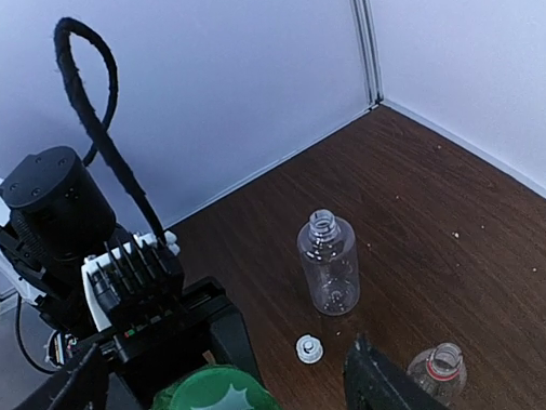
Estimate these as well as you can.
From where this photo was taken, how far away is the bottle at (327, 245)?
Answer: Looks like 15.1 inches.
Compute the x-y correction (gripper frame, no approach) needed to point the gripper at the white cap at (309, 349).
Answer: The gripper should go 4.3 inches to the right and 11.3 inches down.
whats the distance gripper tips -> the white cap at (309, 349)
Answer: It's 15.1 inches.
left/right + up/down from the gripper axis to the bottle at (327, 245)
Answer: The sideways and vertical offset from the gripper's axis to the bottle at (327, 245) is 4.5 inches to the right and 5.6 inches down.
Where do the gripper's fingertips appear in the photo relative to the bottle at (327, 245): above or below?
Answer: In the photo, the gripper's fingertips are below the bottle at (327, 245).
